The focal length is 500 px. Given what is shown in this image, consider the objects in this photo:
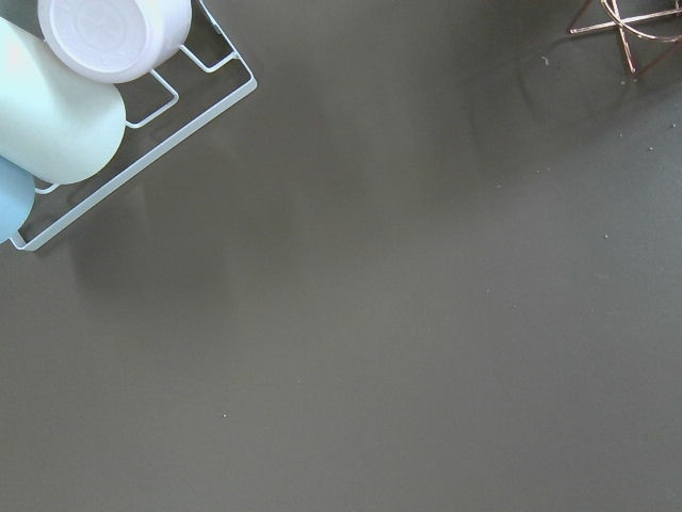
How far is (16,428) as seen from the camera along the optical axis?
391 millimetres

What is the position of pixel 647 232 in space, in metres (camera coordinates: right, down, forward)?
(0.229, -0.020, 0.370)

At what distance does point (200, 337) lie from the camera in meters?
0.388

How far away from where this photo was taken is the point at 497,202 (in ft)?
1.244

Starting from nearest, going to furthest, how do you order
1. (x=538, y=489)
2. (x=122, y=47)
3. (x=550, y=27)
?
1. (x=122, y=47)
2. (x=538, y=489)
3. (x=550, y=27)

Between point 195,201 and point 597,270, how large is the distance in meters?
0.313

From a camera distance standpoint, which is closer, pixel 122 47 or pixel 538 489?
pixel 122 47

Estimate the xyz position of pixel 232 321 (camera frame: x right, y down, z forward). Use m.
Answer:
(-0.085, 0.049, 0.387)

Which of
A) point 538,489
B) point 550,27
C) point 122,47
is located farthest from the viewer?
point 550,27

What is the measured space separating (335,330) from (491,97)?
218mm

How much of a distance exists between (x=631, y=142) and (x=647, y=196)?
43 mm

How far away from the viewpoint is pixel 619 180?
14.77 inches

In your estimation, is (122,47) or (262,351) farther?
(262,351)

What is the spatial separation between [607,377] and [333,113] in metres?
0.288

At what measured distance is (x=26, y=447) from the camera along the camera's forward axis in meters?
0.389

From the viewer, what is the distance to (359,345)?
0.378 metres

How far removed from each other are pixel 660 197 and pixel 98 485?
483 mm

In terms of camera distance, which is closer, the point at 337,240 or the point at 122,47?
the point at 122,47

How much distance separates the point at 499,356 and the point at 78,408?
12.92 inches

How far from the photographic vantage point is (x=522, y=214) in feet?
1.236

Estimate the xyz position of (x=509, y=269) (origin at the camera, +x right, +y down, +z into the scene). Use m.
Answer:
(0.127, 0.008, 0.374)

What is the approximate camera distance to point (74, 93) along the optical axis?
10.76 inches

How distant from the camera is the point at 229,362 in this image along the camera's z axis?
0.385 m
